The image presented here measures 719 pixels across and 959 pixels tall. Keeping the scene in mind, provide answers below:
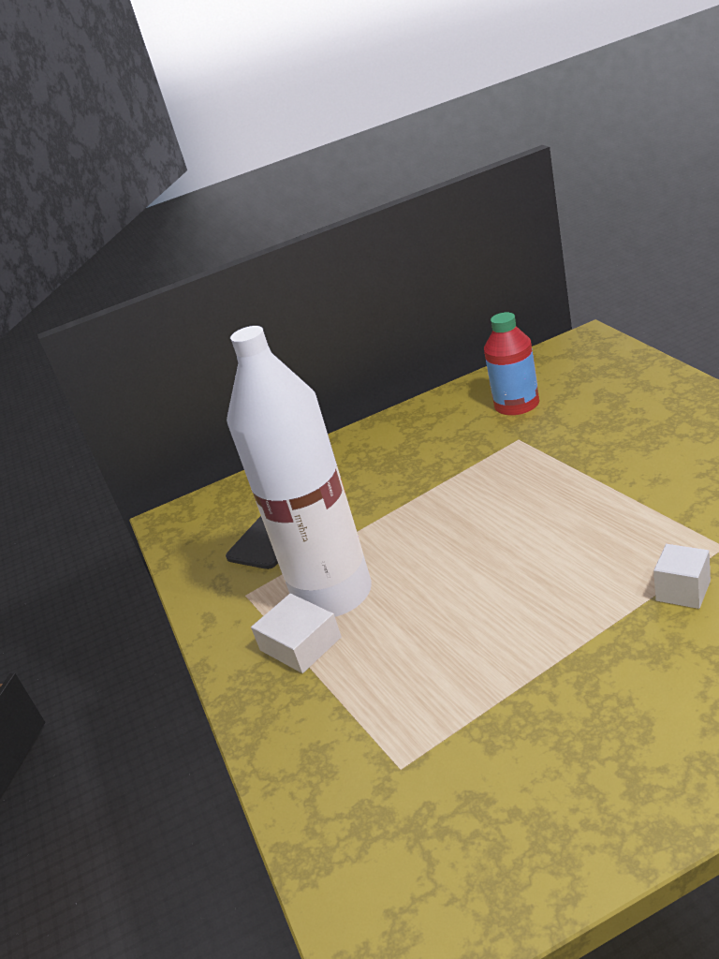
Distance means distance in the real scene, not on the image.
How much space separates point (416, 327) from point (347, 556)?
0.535 m

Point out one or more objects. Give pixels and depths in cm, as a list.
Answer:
- bottle (295, 479): 88.0 cm
- cube (682, 575): 84.8 cm

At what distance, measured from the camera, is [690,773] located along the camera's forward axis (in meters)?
0.724

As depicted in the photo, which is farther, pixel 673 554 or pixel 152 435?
pixel 152 435

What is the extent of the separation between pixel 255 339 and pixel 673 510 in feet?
1.573

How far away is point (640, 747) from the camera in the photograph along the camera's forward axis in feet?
2.472

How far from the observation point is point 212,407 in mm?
1307

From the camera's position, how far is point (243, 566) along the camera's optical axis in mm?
1086

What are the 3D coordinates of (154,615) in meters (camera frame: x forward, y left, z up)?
(2.052, 0.451, -0.300)

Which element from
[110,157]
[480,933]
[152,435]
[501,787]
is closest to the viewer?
[480,933]

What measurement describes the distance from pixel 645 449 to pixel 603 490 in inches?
3.56

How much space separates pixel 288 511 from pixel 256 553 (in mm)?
202

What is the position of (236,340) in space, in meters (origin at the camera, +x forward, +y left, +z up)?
(0.836, 0.111, 0.125)

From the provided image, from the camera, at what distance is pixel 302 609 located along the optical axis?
3.092 ft

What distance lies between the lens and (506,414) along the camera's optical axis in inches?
48.22

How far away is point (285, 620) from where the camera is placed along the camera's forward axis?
935 millimetres

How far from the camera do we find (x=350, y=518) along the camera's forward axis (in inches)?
37.42

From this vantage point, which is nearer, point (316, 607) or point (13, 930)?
point (316, 607)
